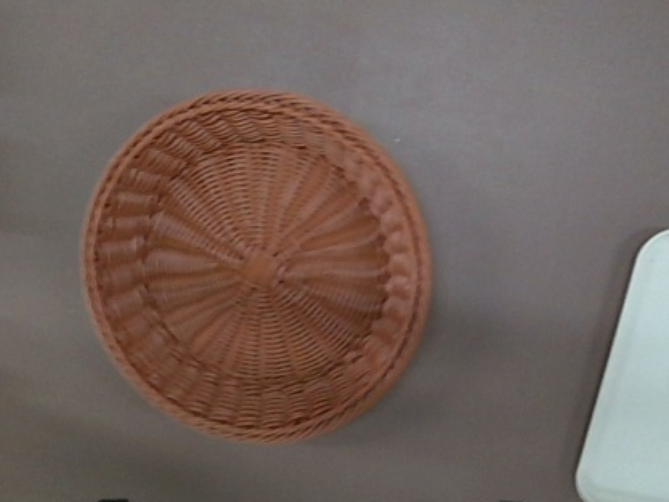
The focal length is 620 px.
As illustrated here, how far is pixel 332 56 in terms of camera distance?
544 millimetres

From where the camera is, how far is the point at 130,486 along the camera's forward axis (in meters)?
0.61

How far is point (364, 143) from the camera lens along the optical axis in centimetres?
48.8

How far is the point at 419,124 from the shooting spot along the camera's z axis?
1.773ft

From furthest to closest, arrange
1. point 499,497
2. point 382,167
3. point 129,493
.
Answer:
point 129,493 → point 499,497 → point 382,167

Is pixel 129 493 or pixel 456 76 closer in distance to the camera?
pixel 456 76

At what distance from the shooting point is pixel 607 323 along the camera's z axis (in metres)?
0.54

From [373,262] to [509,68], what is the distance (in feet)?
0.65

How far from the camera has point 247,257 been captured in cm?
56.0

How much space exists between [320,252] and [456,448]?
0.731ft

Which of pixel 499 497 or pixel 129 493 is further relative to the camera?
pixel 129 493

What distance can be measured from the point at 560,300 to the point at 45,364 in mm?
489

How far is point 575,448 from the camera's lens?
21.66 inches

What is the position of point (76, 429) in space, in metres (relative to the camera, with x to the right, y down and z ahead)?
(-0.255, 0.176, 0.611)

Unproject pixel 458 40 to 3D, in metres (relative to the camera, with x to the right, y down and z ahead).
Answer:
(0.103, -0.173, 0.530)

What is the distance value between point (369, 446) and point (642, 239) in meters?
0.31

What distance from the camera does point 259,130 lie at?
0.53 m

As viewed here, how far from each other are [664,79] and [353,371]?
1.168 ft

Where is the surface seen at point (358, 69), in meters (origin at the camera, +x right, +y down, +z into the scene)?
(0.021, -0.152, 0.543)

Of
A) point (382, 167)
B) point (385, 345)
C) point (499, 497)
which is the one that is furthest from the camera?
point (499, 497)

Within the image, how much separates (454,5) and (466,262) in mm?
213

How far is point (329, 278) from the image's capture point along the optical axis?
55.2 centimetres

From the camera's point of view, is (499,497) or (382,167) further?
(499,497)
